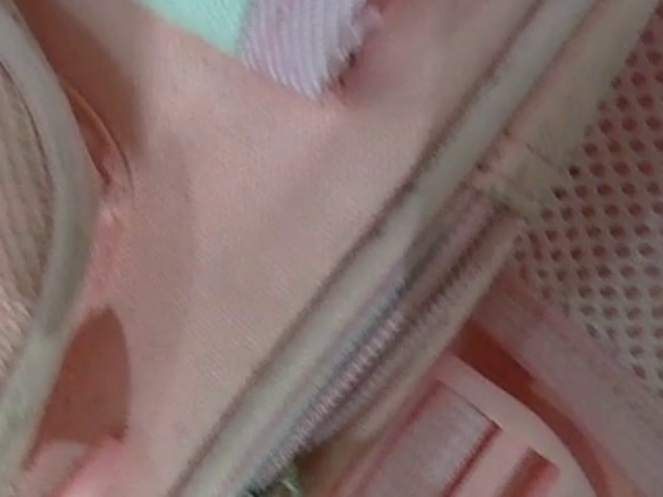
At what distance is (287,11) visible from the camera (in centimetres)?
10.3

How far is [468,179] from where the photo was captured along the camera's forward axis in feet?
0.36

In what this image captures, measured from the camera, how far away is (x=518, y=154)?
10.9 cm

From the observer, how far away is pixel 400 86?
0.11 m

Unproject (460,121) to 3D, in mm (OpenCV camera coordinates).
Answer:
(16, -16, 107)

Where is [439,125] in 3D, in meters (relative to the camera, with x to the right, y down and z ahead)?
(0.013, -0.015, 0.107)

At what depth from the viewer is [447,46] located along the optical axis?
106 mm

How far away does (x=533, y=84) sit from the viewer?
10.8cm

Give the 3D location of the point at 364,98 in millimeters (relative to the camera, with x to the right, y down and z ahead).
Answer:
(4, -19, 109)

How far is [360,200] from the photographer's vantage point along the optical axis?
109mm

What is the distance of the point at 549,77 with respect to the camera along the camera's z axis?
4.29 inches

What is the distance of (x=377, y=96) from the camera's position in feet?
0.36
